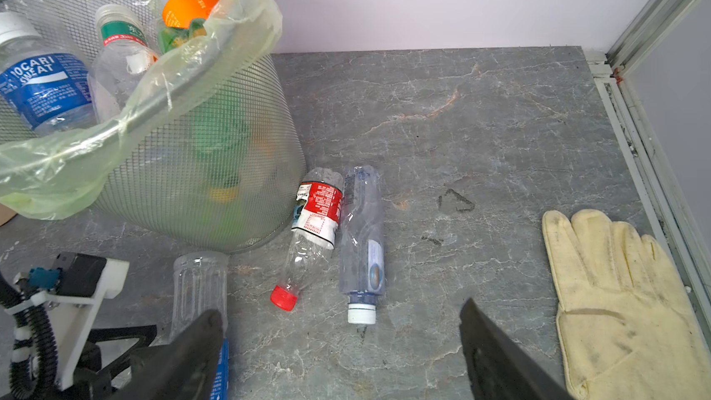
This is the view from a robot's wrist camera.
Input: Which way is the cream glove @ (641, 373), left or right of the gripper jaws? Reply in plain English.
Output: Right, that's it.
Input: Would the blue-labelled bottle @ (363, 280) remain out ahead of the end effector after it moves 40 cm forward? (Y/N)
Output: N
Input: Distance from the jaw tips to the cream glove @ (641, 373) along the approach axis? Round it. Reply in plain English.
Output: About 10 cm, forward only.
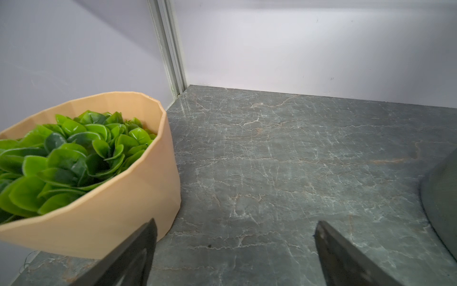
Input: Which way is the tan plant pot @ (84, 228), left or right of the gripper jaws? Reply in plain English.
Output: Left, that's it.
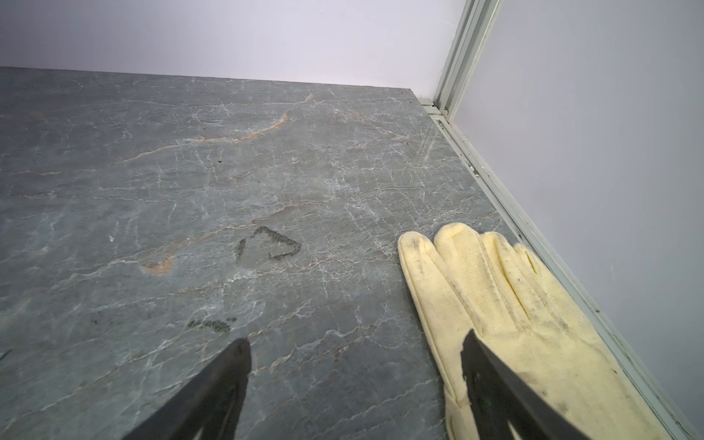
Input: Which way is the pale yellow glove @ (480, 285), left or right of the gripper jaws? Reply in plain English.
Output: Right, that's it.
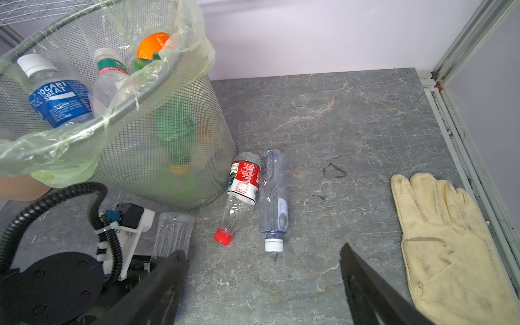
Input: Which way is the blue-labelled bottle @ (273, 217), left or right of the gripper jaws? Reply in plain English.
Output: Right, that's it.
